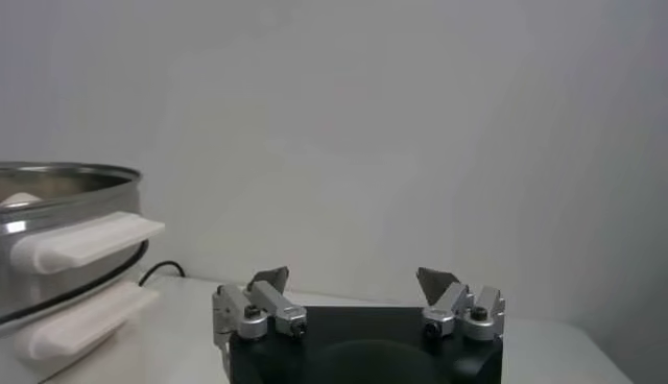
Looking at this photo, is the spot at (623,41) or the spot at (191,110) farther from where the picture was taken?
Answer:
the spot at (191,110)
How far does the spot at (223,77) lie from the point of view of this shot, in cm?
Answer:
55.8 centimetres
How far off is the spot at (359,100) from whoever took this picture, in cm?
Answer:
52.9 centimetres
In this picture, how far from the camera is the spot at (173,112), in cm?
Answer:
58.4 centimetres
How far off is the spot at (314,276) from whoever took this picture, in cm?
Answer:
59.3 centimetres
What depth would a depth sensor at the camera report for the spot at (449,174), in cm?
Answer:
52.8 centimetres
